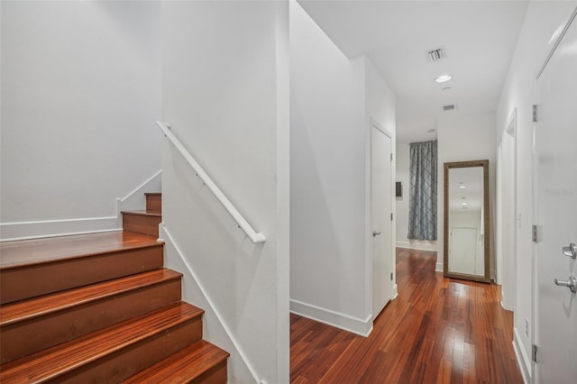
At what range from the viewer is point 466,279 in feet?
13.1

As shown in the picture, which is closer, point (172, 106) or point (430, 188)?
point (172, 106)

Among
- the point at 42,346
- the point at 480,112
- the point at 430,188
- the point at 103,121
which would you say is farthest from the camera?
the point at 430,188

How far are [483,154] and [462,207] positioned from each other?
918 millimetres

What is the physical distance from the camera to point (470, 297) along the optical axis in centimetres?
332

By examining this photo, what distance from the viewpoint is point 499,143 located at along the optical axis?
138 inches

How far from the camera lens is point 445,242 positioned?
13.9 feet

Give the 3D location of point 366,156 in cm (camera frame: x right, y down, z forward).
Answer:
(76, -35, 247)

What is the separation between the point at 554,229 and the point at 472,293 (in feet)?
9.11

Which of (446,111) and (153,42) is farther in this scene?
(446,111)

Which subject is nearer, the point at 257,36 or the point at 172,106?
the point at 257,36

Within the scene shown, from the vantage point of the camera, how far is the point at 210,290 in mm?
1736

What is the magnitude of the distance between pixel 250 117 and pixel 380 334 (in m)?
2.30

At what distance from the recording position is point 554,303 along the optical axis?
1.25m

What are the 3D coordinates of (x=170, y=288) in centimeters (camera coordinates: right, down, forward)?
(-86, 70, 183)

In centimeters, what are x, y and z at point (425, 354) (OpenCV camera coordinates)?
(113, 134, 208)

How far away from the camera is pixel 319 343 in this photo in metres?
2.25

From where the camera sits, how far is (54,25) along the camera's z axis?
8.13 ft

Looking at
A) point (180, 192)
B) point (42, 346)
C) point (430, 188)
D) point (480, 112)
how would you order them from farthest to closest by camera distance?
1. point (430, 188)
2. point (480, 112)
3. point (180, 192)
4. point (42, 346)

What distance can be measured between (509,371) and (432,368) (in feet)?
1.88

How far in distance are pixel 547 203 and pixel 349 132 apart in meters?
1.55

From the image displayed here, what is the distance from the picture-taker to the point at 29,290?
1.44 meters

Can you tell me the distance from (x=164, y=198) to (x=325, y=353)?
188 centimetres
